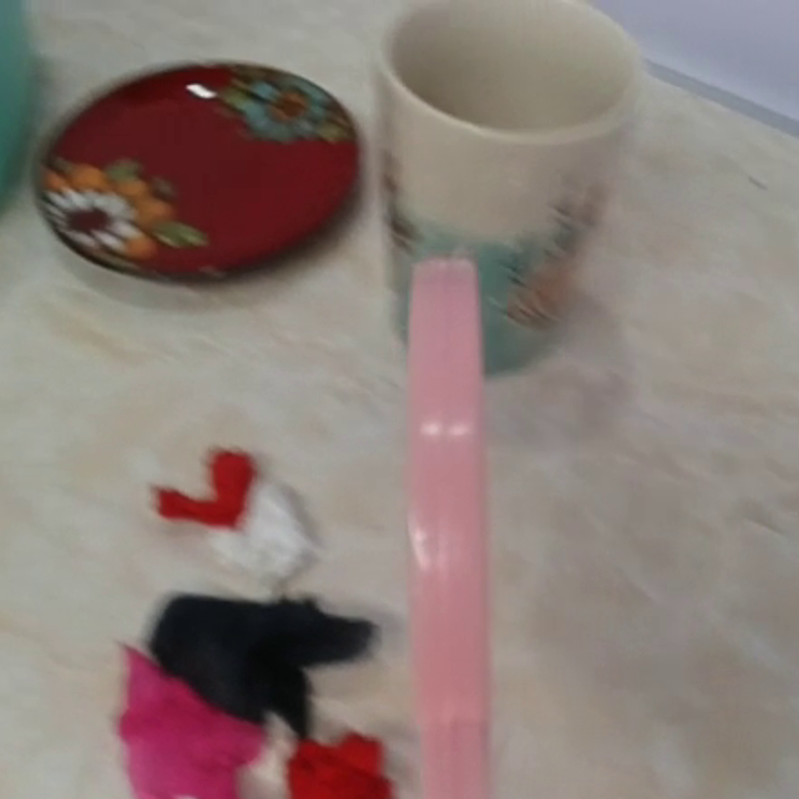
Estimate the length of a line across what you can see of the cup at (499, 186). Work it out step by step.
Actual size ≈ 8.1 cm
Edge pixels: (383, 186), (609, 186)
Apparent size = 609 − 383 = 226 px
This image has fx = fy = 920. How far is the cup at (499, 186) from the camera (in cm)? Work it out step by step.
Distance = focal length × actual size / apparent size = 920 × 8.1 / 226 = 33.0 cm
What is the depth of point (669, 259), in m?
0.444
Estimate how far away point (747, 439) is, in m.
0.389
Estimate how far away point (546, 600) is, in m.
0.341
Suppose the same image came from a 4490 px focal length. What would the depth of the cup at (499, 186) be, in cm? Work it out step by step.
Distance = focal length × actual size / apparent size = 4490 × 8.1 / 226 = 160.9 cm
